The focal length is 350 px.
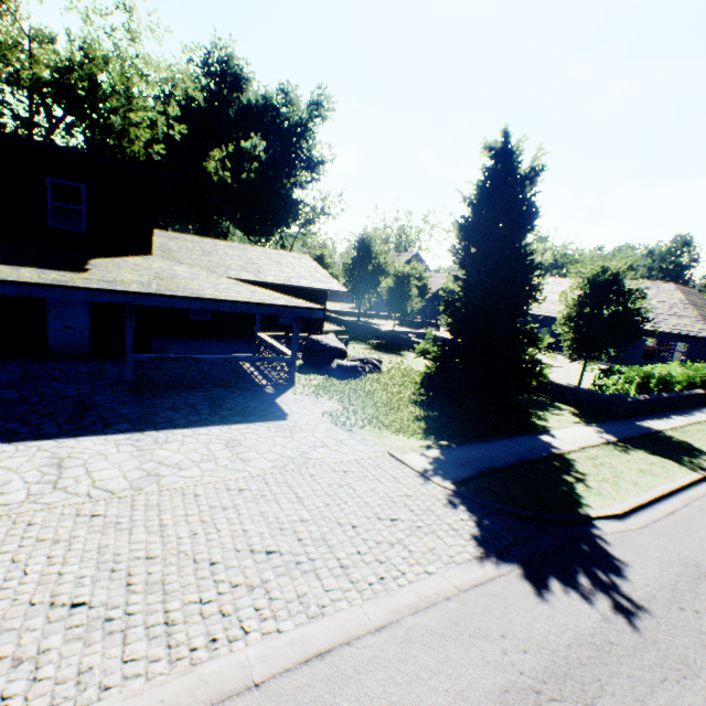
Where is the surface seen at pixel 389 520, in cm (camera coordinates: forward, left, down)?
(593, -62, 281)

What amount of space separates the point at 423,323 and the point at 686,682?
40.5 m

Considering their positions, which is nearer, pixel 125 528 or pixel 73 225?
pixel 125 528

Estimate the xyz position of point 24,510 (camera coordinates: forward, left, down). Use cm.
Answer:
(515, 479, 229)

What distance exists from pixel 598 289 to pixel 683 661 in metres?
14.4

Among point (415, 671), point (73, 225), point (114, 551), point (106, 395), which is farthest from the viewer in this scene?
point (73, 225)

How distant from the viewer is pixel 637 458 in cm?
992

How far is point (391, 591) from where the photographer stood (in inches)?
178

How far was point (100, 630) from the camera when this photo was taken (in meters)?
3.58

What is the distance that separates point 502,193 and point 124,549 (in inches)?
571

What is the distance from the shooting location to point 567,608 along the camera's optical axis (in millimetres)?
4648

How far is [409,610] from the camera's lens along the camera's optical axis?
430 centimetres

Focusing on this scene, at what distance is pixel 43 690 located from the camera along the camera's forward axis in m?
3.06

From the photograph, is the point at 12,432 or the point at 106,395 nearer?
the point at 12,432

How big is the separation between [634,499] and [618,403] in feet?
25.0

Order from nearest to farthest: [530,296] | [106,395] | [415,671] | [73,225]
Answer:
[415,671] < [106,395] < [530,296] < [73,225]

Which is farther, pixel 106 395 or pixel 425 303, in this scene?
pixel 425 303

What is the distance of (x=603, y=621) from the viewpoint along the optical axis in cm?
452

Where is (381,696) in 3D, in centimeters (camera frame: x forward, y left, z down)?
(336, -27, 327)

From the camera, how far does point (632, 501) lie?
750cm

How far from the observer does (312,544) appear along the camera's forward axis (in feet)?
16.9

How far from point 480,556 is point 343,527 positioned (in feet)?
6.96

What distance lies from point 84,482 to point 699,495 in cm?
1309
